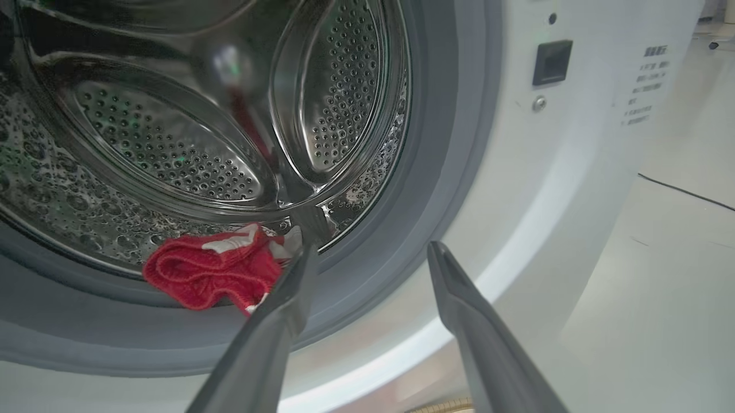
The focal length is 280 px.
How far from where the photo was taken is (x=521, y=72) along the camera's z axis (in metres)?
0.142

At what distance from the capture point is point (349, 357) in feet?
0.741

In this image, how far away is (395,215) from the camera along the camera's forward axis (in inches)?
7.52

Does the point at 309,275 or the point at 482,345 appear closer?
the point at 482,345

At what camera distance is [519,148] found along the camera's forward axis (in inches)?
6.56

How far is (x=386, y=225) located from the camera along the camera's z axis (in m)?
0.196

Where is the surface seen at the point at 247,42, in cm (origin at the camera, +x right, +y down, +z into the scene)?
(-14.6, -19.5, 35.0)

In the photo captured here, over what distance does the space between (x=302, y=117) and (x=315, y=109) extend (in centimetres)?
2.3

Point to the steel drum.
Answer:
(172,143)

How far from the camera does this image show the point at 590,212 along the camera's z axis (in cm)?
19.4

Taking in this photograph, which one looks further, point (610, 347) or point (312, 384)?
point (610, 347)

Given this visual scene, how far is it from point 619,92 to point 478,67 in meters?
0.085

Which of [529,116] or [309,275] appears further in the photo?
[529,116]

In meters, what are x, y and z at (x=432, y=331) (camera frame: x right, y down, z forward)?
(0.054, 0.108, 0.229)

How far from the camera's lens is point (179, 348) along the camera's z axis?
6.97 inches

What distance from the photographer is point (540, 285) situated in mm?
224

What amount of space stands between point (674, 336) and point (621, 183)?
18.04 inches

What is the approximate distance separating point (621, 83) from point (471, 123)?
0.083 m
